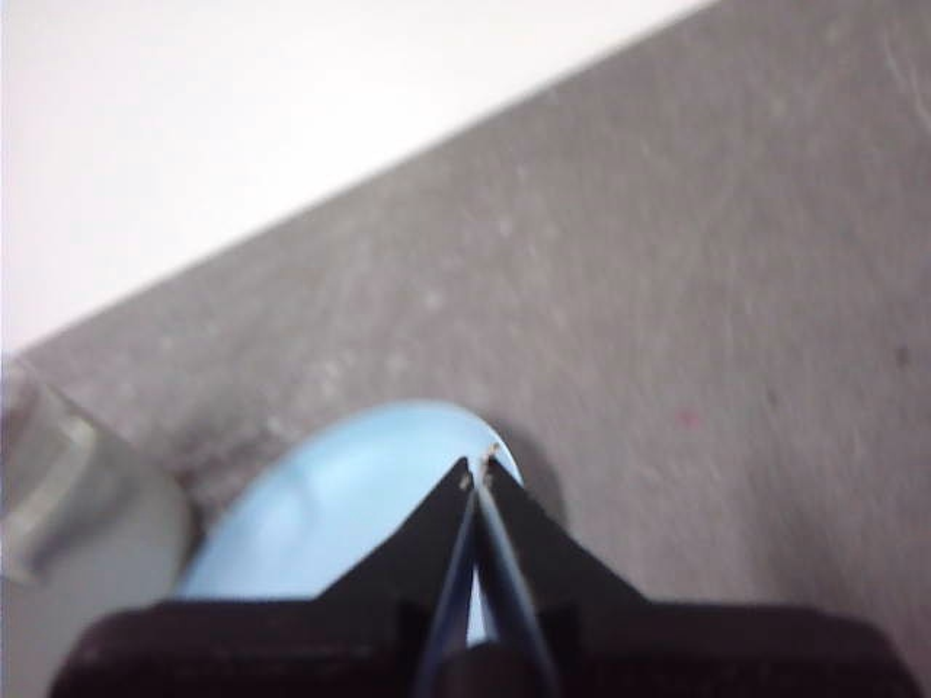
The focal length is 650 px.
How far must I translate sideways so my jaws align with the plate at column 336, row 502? Should be 7.9 centimetres left.
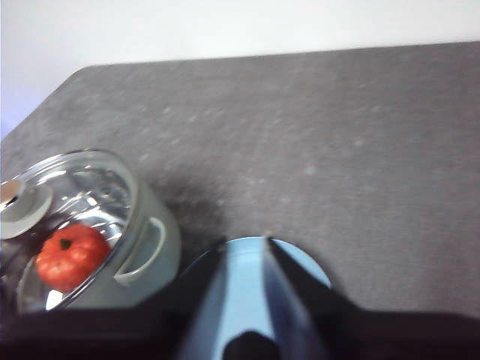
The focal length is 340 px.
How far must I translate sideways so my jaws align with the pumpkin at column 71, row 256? Should be 19.5 centimetres left.
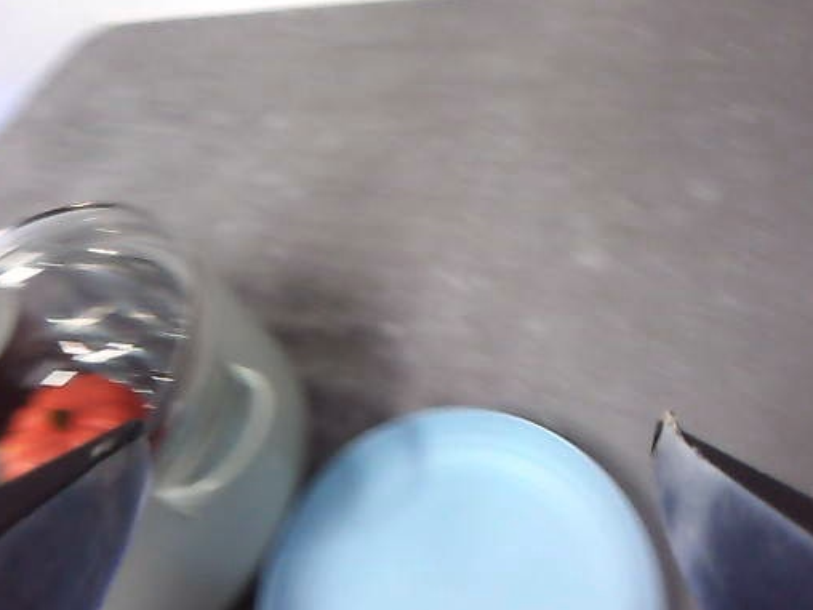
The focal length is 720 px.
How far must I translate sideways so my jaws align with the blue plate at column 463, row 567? Should be 3.2 centimetres right.
